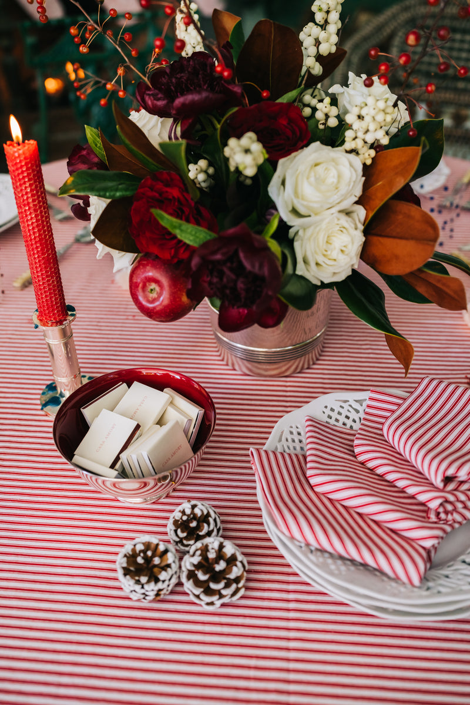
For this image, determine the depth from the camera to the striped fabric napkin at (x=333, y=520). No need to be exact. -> About 21in.
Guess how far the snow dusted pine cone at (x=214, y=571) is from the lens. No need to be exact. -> About 21in.
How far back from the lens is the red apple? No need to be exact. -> About 23in.
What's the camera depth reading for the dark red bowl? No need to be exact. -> About 24in.
